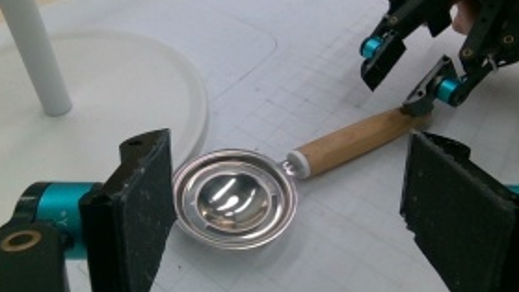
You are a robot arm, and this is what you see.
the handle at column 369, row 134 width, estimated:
20 mm
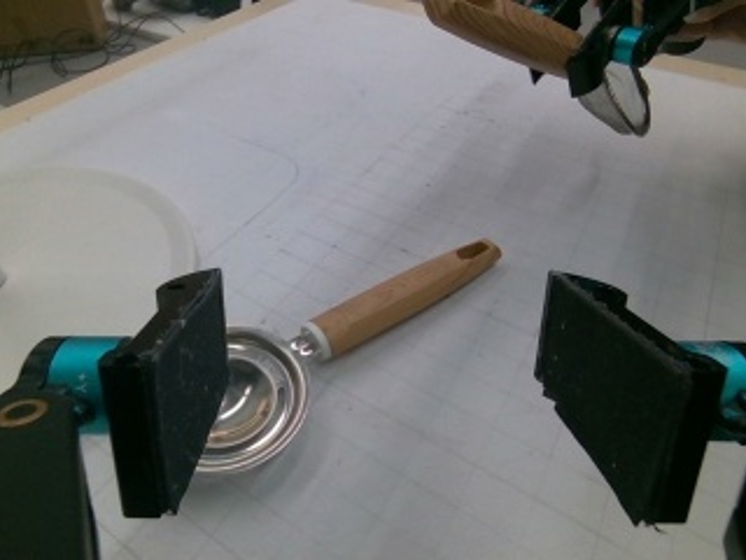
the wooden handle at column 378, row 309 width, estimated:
19 mm
